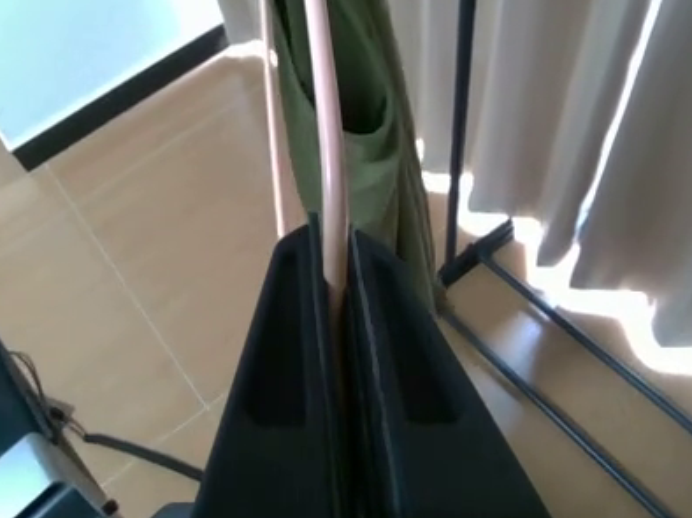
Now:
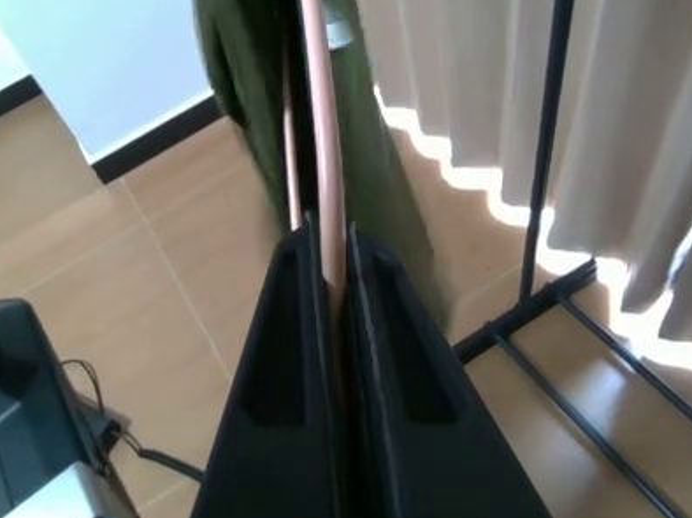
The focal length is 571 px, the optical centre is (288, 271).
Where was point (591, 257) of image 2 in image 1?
[507, 217]
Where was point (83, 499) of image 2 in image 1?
[38, 467]
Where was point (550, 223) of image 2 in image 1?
[469, 188]
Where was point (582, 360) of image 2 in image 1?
[504, 313]
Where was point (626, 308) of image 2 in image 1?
[540, 262]
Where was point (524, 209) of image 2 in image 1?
[444, 176]
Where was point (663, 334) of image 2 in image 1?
[573, 284]
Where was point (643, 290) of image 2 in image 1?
[554, 245]
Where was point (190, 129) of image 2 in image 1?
[114, 111]
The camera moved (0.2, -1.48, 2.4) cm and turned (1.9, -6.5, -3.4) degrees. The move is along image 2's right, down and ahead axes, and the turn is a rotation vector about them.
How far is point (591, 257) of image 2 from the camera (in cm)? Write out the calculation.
Match in image 1: (507, 217)
Lens distortion: small
Corrected for the turn = (507, 217) rotated by (-1.9, 6.5, 3.4) degrees = (587, 249)
Disparity in y = 249 - 257 = -8 px, too small to triangulate
Depth ≈ 106.3 cm
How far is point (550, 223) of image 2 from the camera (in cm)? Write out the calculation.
Match in image 1: (469, 188)
Lens distortion: small
Corrected for the turn = (469, 188) rotated by (-1.9, 6.5, 3.4) degrees = (547, 217)
Disparity in y = 217 - 223 = -6 px, too small to triangulate
Depth ≈ 109.8 cm
